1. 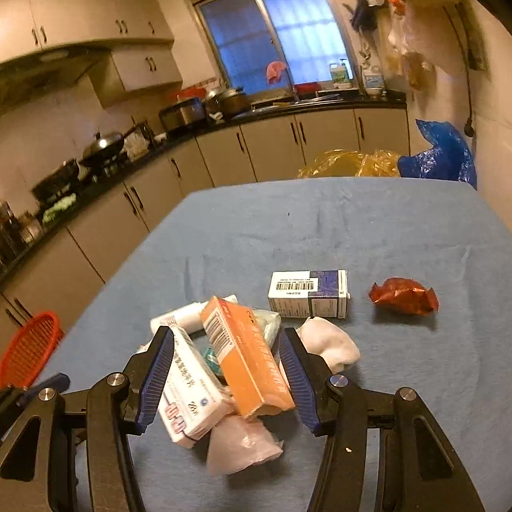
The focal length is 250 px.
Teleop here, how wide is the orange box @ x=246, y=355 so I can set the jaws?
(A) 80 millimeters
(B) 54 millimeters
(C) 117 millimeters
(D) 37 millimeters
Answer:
D
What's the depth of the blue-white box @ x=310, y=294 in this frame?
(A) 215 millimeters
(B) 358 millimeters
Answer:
A
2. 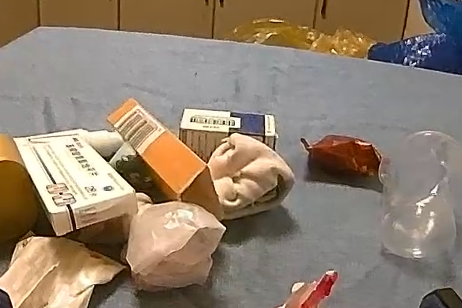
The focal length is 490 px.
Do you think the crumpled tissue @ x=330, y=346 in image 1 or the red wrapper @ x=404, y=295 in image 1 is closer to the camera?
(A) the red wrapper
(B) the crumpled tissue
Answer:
B
